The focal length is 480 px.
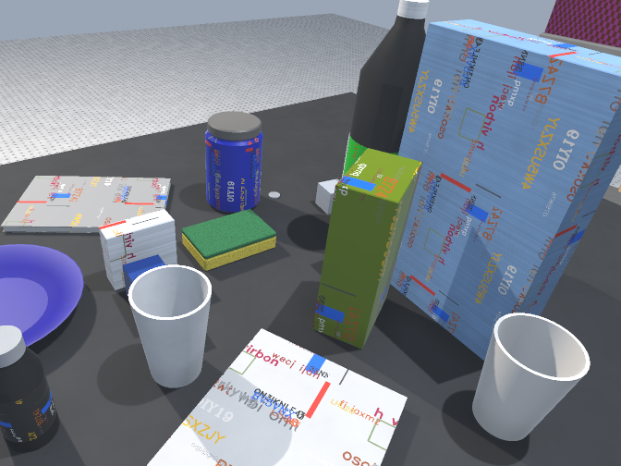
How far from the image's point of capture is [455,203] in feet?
1.627

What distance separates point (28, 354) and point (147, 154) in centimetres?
54.6

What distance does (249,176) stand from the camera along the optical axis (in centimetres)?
67.7

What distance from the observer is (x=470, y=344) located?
20.88 inches

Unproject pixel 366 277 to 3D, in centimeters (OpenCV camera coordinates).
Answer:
(5.3, 4.3, 46.4)

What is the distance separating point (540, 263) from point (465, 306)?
0.104m

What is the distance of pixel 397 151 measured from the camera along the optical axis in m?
0.564

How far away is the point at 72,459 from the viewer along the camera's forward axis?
376 millimetres

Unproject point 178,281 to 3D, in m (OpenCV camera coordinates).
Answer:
(-0.125, 0.046, 0.442)

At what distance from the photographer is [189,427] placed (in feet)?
1.309

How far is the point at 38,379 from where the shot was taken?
35.2 centimetres

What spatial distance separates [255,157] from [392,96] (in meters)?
0.222

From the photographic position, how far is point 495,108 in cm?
43.3

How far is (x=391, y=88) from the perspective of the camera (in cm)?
52.3

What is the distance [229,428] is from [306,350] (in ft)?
0.377

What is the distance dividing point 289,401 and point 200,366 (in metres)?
0.094

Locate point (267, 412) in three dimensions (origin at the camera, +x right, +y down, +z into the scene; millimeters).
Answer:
(-38, 160, 421)
